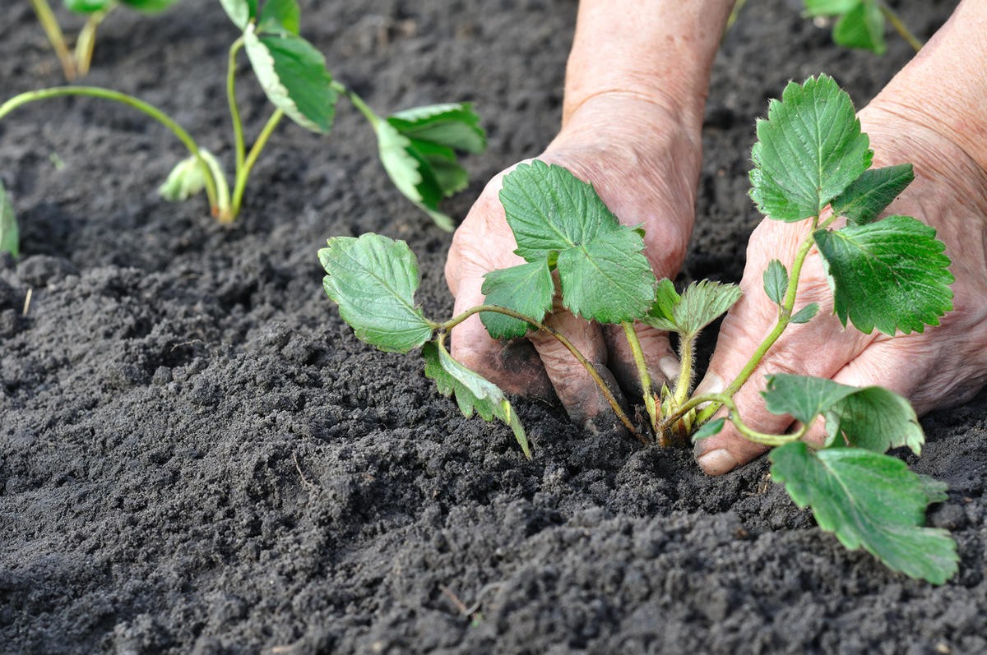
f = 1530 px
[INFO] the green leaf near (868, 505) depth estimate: 54 cm
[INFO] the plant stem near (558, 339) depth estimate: 62 cm
